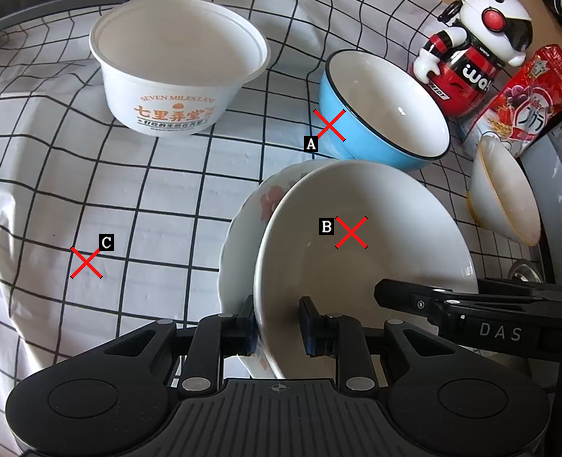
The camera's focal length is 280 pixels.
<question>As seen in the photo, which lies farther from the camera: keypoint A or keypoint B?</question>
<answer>keypoint A</answer>
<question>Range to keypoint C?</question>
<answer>166 mm</answer>
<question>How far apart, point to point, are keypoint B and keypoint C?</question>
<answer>188 mm</answer>
